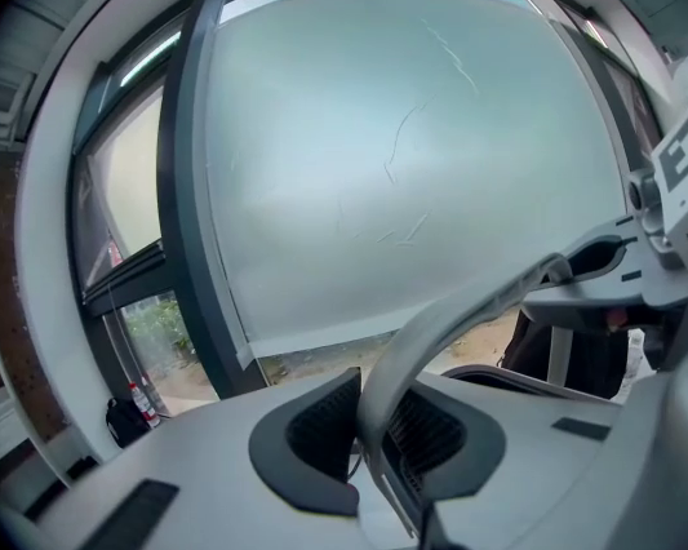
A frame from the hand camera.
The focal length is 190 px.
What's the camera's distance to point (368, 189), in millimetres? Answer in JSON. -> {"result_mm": 426}
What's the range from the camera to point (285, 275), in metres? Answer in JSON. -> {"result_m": 0.480}
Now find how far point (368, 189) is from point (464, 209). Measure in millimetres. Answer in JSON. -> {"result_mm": 240}
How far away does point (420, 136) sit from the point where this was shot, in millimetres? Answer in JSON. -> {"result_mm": 391}
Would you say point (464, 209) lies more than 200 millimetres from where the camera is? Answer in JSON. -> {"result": true}
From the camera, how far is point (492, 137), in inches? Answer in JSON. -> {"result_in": 14.4}
